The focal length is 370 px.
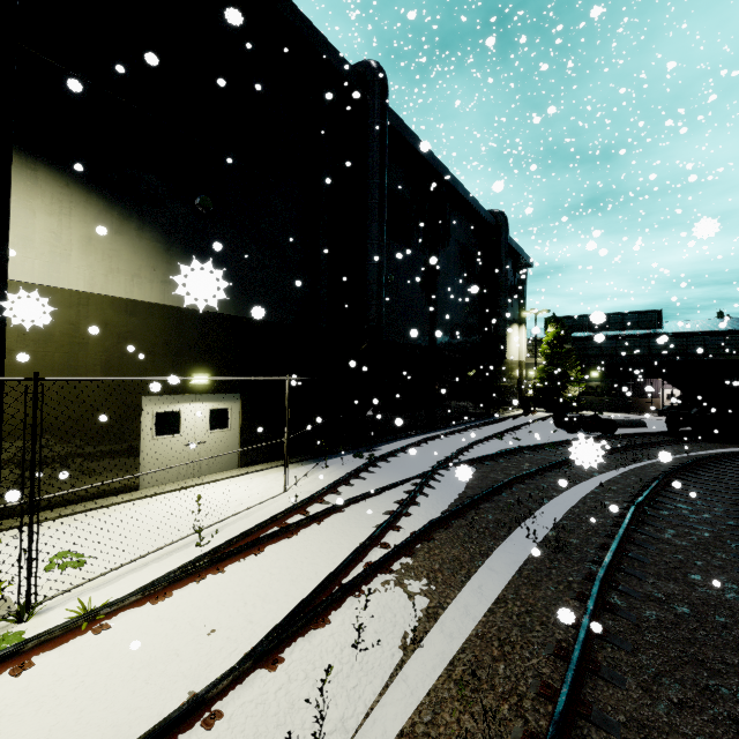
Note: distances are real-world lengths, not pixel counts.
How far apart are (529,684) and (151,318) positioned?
10.7 metres

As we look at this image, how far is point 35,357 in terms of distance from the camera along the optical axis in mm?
8039

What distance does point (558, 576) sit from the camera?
5.84m

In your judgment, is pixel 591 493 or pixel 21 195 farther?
pixel 591 493

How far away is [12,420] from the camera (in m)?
7.75

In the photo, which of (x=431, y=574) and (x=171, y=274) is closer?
(x=431, y=574)

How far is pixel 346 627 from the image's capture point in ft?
14.6

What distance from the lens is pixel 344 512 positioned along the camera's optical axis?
26.7ft

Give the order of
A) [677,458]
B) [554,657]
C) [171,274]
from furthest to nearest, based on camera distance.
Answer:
1. [677,458]
2. [171,274]
3. [554,657]

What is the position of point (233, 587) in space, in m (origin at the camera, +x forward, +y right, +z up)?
(5.26, -1.93, -3.10)

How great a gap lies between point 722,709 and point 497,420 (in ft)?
76.4

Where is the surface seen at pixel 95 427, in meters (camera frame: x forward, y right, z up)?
(8.93, -6.63, -1.41)

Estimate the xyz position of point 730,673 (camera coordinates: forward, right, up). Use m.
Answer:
(3.94, 3.85, -3.25)

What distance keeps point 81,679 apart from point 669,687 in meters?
5.87

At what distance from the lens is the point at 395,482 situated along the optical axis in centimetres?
998

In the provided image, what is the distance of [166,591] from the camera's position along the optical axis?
5.06 meters

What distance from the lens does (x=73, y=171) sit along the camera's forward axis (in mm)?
8547

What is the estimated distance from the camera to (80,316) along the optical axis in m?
8.67

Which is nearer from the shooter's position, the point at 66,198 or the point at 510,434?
the point at 66,198

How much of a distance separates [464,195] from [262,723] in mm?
26664

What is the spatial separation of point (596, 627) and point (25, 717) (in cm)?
577

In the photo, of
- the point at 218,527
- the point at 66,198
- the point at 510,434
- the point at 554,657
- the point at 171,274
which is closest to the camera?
the point at 554,657

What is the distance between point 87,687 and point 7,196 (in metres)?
5.91
